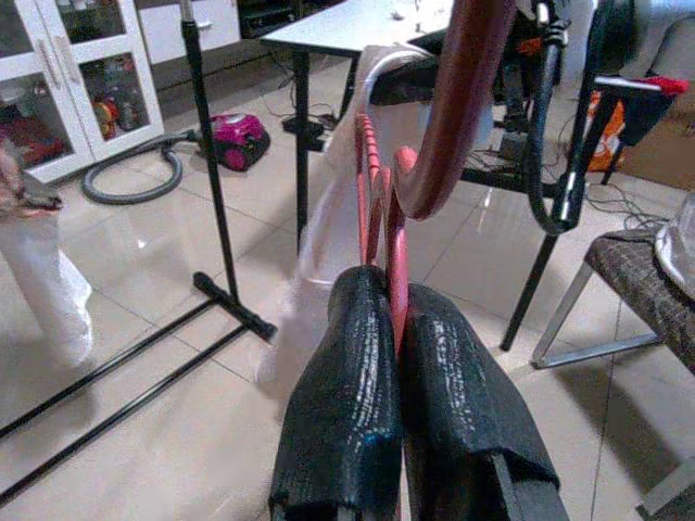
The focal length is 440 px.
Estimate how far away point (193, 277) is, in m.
1.218
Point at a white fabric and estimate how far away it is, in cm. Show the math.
Pixel: (57, 292)
Opposite edges: (25, 299), (79, 273)
Apparent size = sqrt((79 - 25)^2 + (299 - 273)^2) = 60 px
Physical size: about 10.1 cm
Depth = focal length * physical size / apparent size = 440 * 10.1 / 60 = 74.1 cm
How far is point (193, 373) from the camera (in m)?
1.023
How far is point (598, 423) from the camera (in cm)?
101.1
